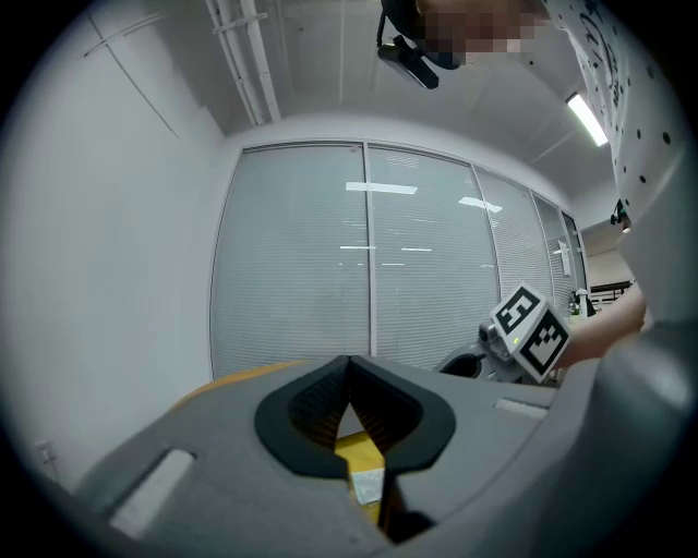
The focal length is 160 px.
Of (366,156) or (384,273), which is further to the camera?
(366,156)

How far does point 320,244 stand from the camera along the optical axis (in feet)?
3.44

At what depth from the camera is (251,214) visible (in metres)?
1.05

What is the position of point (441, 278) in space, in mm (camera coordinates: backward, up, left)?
(-1070, -7, -654)

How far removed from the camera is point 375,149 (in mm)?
1205

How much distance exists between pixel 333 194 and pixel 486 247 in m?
1.33

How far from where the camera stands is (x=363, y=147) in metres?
1.19

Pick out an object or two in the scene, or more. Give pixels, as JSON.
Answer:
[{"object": "package", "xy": [360, 452]}]

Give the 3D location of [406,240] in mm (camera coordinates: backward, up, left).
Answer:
(-1090, 258, -402)

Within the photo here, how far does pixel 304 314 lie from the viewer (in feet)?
3.21

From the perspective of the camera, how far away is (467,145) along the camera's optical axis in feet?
4.39

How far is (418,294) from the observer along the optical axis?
1041 mm

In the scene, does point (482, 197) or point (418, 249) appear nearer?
point (418, 249)

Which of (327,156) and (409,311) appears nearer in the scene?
(409,311)

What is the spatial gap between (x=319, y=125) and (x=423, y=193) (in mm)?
1155

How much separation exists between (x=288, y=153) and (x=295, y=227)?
0.73 m

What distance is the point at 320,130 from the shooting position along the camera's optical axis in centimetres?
119.7

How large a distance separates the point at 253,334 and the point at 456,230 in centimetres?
164.3
